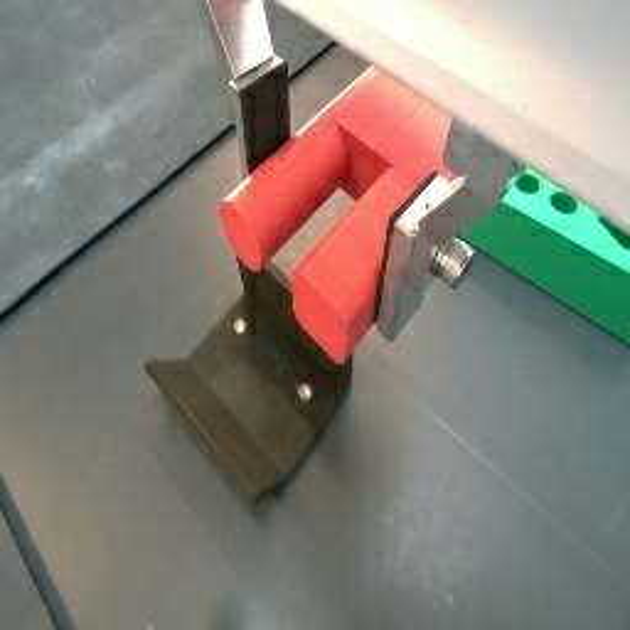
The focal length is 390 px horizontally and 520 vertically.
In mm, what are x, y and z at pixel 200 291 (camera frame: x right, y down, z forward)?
(-103, -17, 368)

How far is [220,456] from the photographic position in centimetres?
25.4

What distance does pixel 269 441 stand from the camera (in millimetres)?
287

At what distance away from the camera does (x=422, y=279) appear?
4.65 inches

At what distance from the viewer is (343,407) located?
11.99 inches

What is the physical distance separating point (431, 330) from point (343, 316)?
0.23 m

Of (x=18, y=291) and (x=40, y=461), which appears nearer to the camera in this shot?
(x=40, y=461)

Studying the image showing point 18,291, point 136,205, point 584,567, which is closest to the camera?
point 584,567

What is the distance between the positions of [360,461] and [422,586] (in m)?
0.07

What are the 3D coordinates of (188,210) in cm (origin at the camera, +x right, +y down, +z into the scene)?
(-13.2, -8.7, 42.3)

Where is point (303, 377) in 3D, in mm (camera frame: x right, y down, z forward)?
(-3, 38, 310)

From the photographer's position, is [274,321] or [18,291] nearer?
[274,321]

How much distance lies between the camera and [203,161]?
462mm

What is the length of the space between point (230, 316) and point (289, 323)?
0.196ft

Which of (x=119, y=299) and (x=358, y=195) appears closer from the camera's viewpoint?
(x=358, y=195)

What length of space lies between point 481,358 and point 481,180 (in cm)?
25.0

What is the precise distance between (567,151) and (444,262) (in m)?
0.05

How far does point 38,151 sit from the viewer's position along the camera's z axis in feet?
1.25

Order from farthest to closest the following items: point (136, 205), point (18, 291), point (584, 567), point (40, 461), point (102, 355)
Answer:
point (136, 205)
point (18, 291)
point (102, 355)
point (40, 461)
point (584, 567)

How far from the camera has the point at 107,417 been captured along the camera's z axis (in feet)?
1.03

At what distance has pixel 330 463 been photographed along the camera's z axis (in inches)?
11.20

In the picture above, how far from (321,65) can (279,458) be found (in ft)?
1.45

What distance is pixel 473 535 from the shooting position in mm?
256
